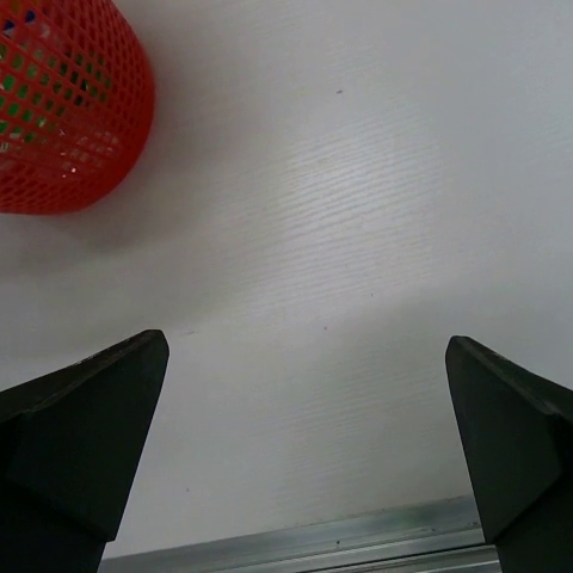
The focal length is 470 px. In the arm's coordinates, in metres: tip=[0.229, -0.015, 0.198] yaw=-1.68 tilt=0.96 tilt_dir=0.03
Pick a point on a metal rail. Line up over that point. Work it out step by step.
Metal rail: pixel (301, 543)
Spot straight below the gripper: (366, 332)
Error right in the image ≈ -0.048 m
Error up in the image ≈ -0.153 m
Image right, in the arm's axes = (cos(yaw), sin(yaw)) = (cos(-1.68), sin(-1.68)) = (-0.109, -0.994)
Image up, in the arm's axes = (-sin(yaw), cos(yaw)) = (0.994, -0.109)
Move = error right × image right + error up × image up = -0.048 × (-0.109, -0.994) + (-0.153) × (0.994, -0.109) = (-0.147, 0.064) m
New position = tip + move = (0.229, -0.015) + (-0.147, 0.064) = (0.082, 0.049) m
Length of the move = √((-0.147)² + 0.064²) = 0.160 m
Lined up to begin with (within 0.02 m)? 0.160 ≥ 0.02, so no
